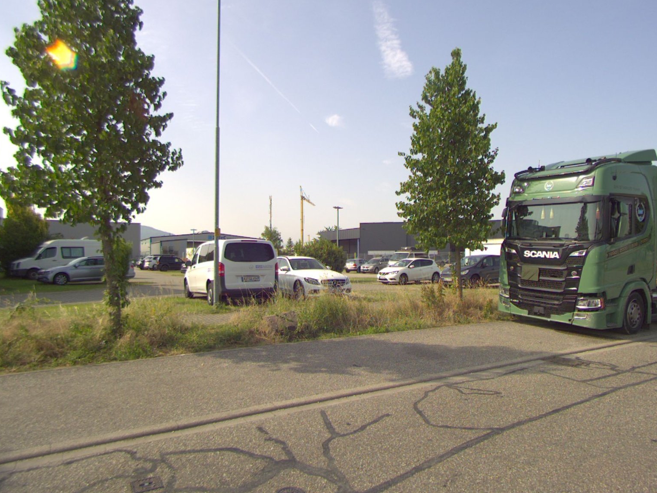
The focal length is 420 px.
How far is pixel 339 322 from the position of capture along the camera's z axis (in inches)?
342

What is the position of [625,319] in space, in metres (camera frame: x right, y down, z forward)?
(6.38, 1.52, 9.19)

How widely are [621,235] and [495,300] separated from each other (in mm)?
2899

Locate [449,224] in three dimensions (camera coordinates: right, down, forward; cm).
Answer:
(320, -56, 1122)

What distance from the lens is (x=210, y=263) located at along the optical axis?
474 inches

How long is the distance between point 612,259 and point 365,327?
519 cm

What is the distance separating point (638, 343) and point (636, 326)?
1993mm

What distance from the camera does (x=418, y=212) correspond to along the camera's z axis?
10.6 m

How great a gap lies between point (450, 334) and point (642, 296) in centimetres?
470

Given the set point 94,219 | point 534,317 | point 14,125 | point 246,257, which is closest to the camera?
point 14,125

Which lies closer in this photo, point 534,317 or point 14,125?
point 14,125

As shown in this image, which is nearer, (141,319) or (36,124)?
(36,124)

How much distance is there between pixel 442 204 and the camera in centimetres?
1031

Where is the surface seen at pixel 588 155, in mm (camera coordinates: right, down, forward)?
(5954, -2000, 9838)

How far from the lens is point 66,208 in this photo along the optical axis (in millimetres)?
5830

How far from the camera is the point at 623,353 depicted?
706cm

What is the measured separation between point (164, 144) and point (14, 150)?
2.02 metres

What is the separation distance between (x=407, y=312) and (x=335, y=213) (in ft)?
65.9

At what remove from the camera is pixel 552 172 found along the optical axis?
366 inches

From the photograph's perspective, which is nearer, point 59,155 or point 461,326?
point 59,155

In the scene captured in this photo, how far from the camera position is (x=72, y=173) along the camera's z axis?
6210 mm

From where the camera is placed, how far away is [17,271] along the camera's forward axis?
86.1 feet

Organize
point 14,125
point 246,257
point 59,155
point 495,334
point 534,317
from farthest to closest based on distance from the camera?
point 246,257
point 534,317
point 495,334
point 59,155
point 14,125
